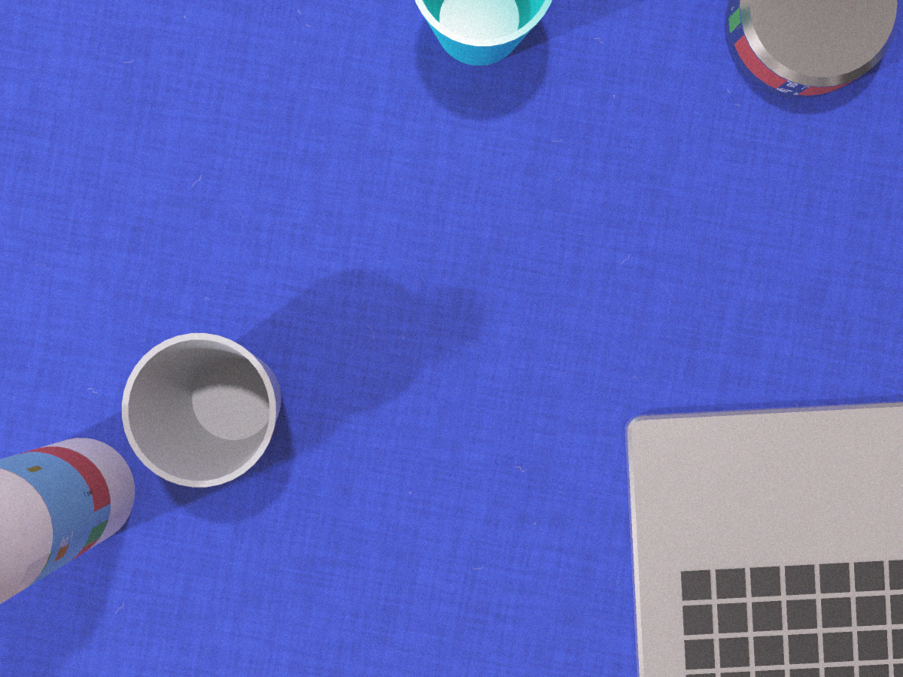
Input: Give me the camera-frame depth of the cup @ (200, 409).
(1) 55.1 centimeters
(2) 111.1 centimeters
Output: (1) 55.1 centimeters
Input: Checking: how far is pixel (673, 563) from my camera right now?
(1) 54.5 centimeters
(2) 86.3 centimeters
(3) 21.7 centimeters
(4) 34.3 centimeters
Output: (1) 54.5 centimeters
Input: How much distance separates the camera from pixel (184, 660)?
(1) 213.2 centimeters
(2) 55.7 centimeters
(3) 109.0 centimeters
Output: (2) 55.7 centimeters
